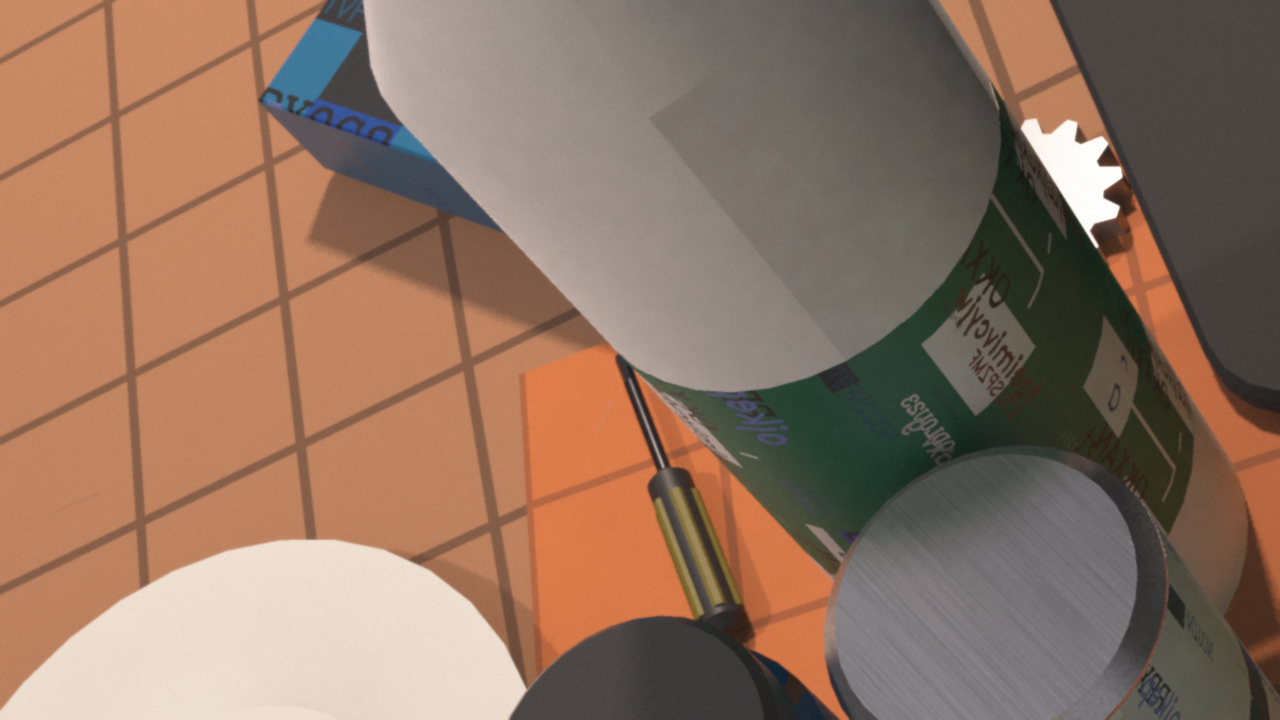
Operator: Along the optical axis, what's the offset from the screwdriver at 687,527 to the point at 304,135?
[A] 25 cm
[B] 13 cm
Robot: [B]
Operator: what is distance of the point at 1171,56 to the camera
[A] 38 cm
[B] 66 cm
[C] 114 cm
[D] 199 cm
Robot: [B]
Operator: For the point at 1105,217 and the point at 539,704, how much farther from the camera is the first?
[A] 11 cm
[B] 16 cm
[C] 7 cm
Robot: [B]
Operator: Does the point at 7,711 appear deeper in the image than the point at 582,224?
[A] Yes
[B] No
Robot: [A]
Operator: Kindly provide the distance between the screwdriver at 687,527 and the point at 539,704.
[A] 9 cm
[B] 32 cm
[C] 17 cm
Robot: [C]
